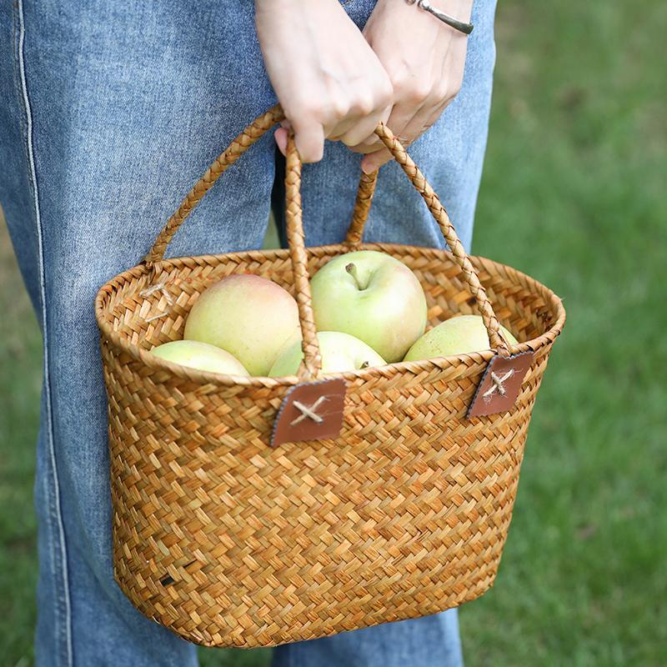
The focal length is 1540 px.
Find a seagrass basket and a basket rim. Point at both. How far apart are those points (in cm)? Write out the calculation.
Seagrass basket: pixel (308, 483), depth ≈ 98.3 cm
Basket rim: pixel (295, 380), depth ≈ 94.4 cm
Gap across the image ≈ 6.7 cm
Depth gap = 98.3 − 94.4 = 3.9 cm
Total distance = √(gap across the image² + depth gap²) = √(6.7² + 3.9²) = 7.8 cm
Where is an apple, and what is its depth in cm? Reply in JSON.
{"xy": [370, 301], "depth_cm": 108.9}
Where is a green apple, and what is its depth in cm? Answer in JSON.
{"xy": [245, 320], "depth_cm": 107.3}
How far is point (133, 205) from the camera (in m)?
1.047
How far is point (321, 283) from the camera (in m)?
1.121
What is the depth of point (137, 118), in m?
1.022
